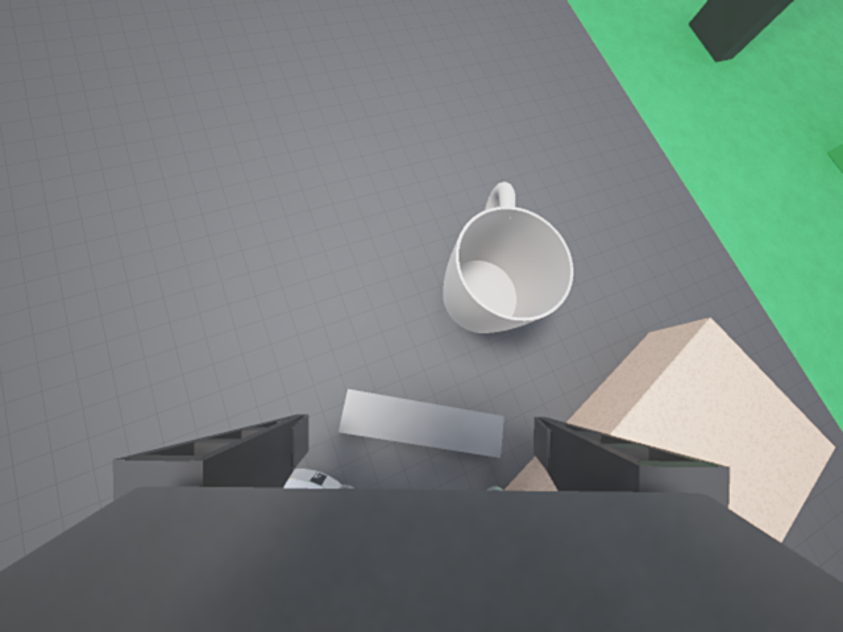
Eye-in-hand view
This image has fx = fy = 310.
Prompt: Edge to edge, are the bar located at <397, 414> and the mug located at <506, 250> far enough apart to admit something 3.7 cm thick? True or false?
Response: true

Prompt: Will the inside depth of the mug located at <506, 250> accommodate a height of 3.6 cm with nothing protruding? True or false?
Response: true

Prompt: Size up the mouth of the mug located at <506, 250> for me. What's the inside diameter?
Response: 6.8 cm

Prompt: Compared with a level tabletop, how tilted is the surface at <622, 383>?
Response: 90 deg

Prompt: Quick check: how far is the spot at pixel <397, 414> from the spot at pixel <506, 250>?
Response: 13.8 cm

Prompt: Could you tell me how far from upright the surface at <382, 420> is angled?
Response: 90 deg

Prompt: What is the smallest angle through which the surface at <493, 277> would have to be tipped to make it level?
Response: 0 deg

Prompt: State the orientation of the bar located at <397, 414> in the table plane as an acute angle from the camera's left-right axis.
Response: 9 deg

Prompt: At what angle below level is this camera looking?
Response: 73 deg

